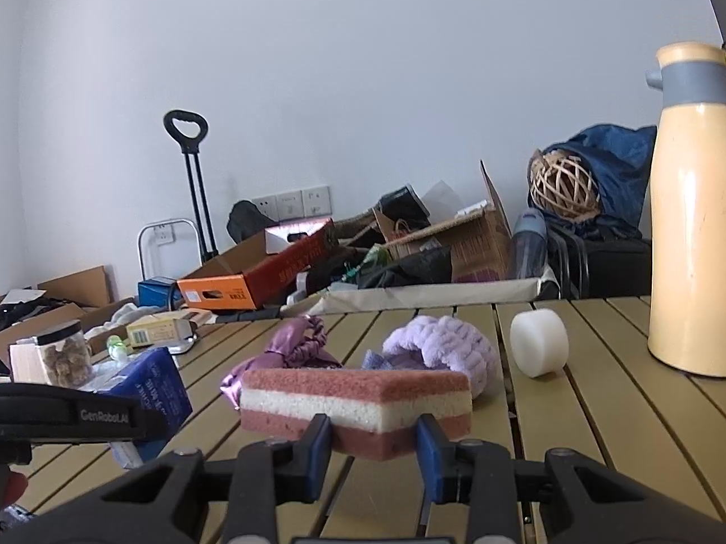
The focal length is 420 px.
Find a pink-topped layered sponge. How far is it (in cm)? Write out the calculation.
Position in the image: (374, 411)
Opposite edges: (355, 455), (356, 369)
Apparent size = sqrt((356 - 355)^2 + (455 - 369)^2) = 86 px
Physical size: about 2.9 cm
Depth = focal length * physical size / apparent size = 420 * 2.9 / 86 = 14.2 cm
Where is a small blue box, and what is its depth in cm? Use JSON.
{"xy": [149, 377], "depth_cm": 23.9}
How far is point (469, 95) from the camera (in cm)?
103.5
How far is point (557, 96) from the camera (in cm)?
97.9
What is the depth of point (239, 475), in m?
0.078
